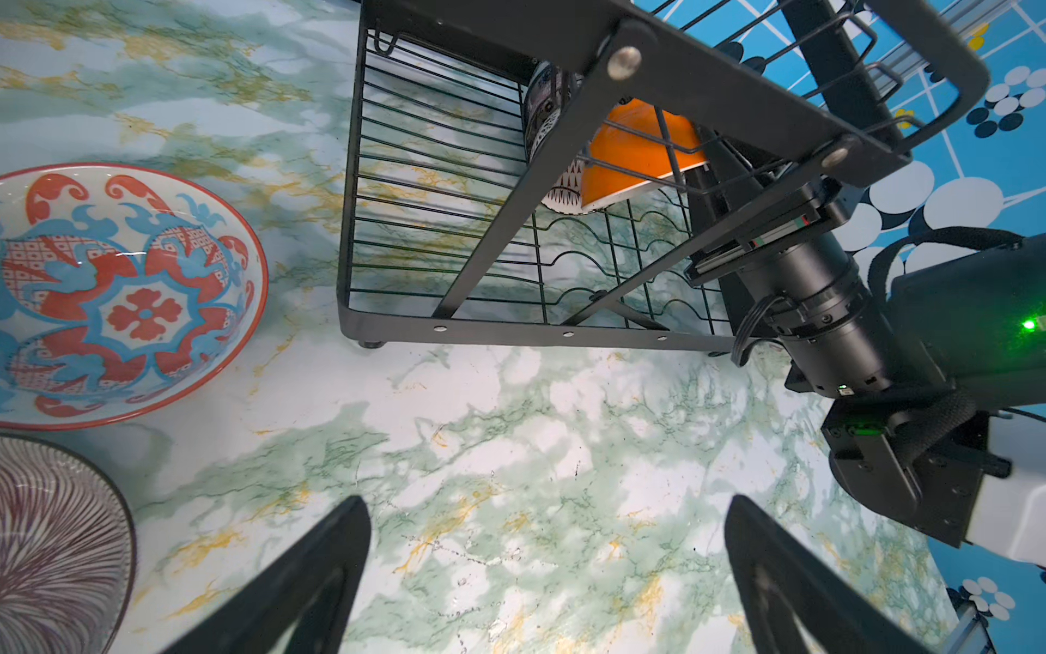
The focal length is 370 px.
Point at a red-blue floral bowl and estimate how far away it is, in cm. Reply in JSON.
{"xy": [121, 295], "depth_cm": 20.9}
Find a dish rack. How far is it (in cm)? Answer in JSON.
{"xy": [510, 335], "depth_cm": 26.2}
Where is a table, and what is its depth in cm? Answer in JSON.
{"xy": [510, 452], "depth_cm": 28.7}
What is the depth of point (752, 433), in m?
0.42
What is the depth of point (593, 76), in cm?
9.2
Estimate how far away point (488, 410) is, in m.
0.29
